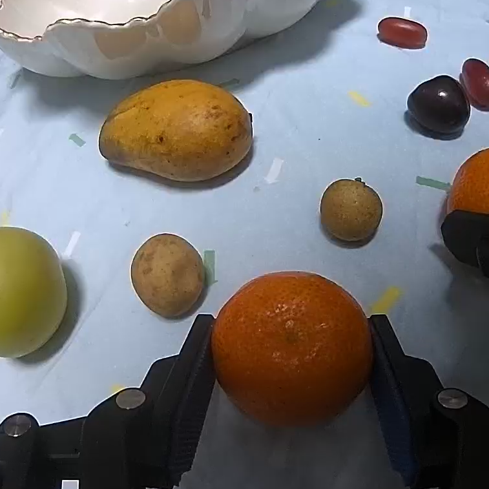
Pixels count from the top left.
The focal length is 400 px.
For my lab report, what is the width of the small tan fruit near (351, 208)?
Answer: 2.2 cm
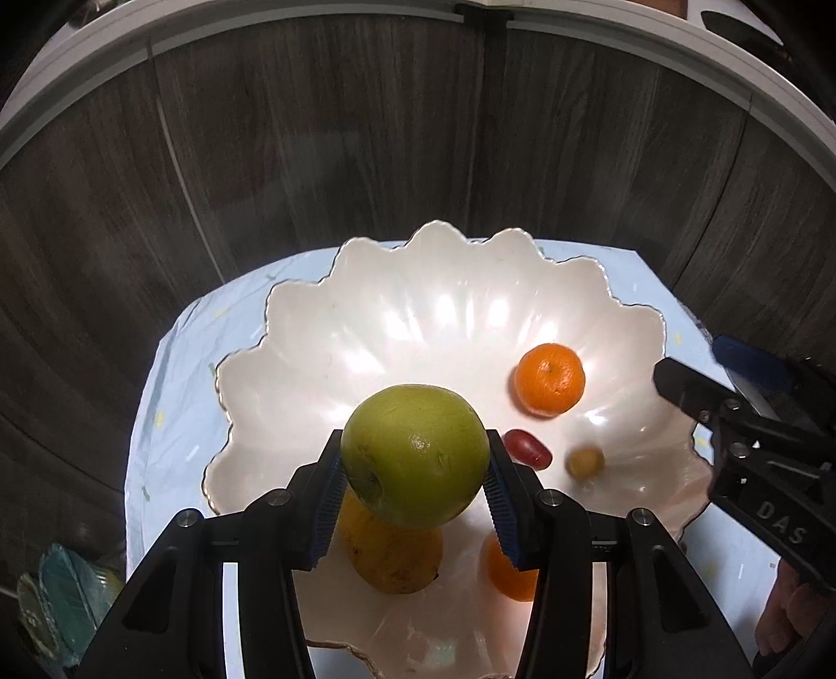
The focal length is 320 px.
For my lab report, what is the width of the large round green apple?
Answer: 4.3 cm
